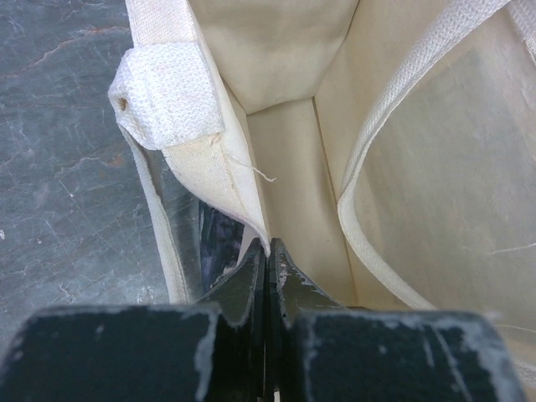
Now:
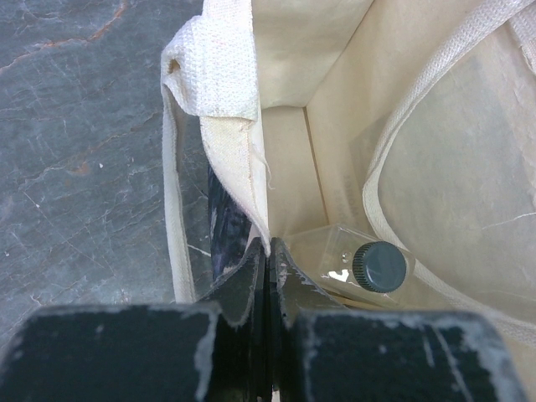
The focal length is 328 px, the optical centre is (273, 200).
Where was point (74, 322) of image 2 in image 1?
on the gripper
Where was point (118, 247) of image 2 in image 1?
[147, 243]
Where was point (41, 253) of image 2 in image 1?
[72, 243]
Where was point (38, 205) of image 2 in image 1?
[71, 195]
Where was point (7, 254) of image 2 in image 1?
[39, 241]
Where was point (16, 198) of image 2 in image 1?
[51, 186]
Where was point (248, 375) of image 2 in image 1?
on the gripper
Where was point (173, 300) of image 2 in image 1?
hidden
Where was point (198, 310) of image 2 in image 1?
on the gripper
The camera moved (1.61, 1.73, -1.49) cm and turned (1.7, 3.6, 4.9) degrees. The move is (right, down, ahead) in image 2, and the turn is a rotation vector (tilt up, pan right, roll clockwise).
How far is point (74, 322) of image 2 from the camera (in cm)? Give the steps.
Same point in image 1: it moves with the camera, so can't triangulate
Depth by eye: about 3.3 cm
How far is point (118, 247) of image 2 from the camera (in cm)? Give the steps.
Same point in image 1: (147, 243)
Lens distortion: small
Corrected for the turn = (147, 243) rotated by (-1.7, -3.6, -4.9) degrees = (127, 266)
Parallax in y = 266 - 247 = 19 px
Pixels from centre = 266 - 200 = 66 px
Depth = (focal length * move down - pixels from centre * move ahead) / parallax = (328 * 1.73 - 66 * (-1.49)) / 19 = (567.44 - (-98.34)) / 19 = 665.78 / 19 = 35.0 cm
